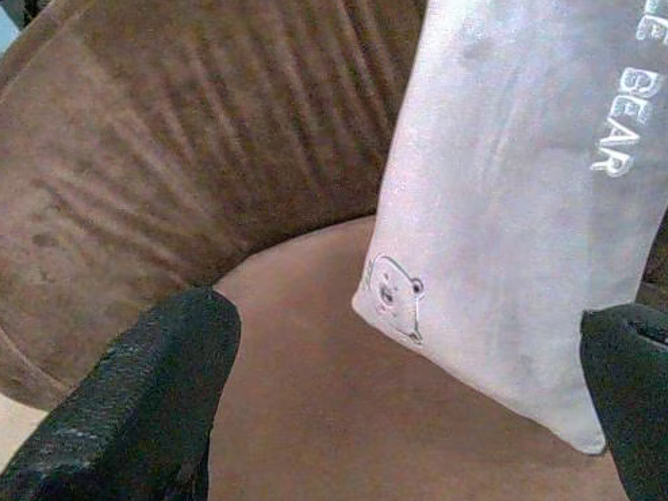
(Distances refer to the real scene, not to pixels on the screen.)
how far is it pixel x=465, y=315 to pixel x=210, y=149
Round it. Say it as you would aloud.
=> thirty-nine centimetres
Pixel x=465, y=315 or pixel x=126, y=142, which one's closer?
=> pixel x=465, y=315
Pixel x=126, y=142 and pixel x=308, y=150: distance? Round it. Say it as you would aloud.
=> twenty-one centimetres
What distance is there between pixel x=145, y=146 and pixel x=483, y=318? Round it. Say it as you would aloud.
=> forty-five centimetres
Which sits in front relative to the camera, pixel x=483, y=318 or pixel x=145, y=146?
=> pixel x=483, y=318
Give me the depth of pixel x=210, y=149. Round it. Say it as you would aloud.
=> sixty-eight centimetres
